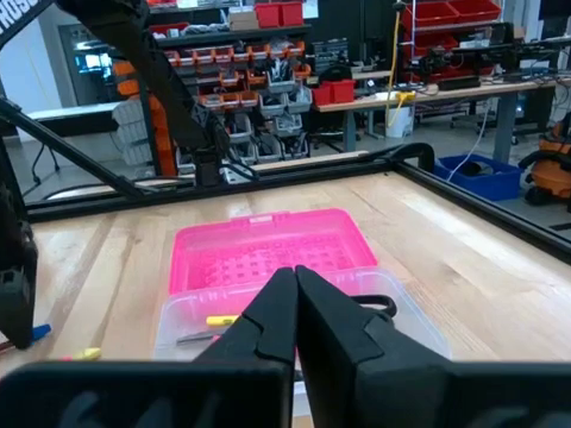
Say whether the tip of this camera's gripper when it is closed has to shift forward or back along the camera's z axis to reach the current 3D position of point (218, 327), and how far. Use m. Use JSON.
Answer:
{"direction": "forward", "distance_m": 0.237}

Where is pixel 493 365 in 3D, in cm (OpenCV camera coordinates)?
(1.9, 1.4, 3.7)

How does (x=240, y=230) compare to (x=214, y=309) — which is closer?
(x=214, y=309)

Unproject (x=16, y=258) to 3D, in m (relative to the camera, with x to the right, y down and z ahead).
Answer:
(-0.211, 0.035, 0.284)

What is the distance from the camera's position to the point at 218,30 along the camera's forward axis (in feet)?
6.585

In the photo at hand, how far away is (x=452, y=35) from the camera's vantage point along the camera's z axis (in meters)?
3.453

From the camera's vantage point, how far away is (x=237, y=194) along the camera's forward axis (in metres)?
0.680

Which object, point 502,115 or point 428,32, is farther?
point 428,32

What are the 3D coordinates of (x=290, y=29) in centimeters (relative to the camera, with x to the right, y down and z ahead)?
(2.5, -96.5, 201.7)

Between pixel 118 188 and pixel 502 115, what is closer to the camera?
pixel 118 188

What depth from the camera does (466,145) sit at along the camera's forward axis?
3.246 meters

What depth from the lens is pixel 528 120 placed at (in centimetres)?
356.2

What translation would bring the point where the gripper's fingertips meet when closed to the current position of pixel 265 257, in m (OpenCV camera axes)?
(-0.025, 0.032, 0.342)

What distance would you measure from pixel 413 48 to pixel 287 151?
1.818 metres

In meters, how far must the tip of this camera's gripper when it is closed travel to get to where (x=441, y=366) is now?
0.074

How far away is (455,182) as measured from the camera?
234.8 cm

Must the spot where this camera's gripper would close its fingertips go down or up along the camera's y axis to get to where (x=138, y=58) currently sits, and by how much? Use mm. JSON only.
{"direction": "up", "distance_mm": 231}

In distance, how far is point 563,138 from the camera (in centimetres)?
229.2

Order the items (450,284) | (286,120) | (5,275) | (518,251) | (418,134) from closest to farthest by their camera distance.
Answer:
(5,275)
(450,284)
(518,251)
(286,120)
(418,134)

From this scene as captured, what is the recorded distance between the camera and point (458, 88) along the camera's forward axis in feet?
7.752

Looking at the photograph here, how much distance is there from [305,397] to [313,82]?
2.097 meters

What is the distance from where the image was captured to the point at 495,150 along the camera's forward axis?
109.84 inches

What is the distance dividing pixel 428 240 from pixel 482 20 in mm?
3719

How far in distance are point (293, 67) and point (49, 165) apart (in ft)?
8.008

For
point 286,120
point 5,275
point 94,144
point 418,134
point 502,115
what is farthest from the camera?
point 418,134

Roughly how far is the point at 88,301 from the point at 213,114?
39.1cm

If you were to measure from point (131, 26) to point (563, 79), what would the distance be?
2.975m
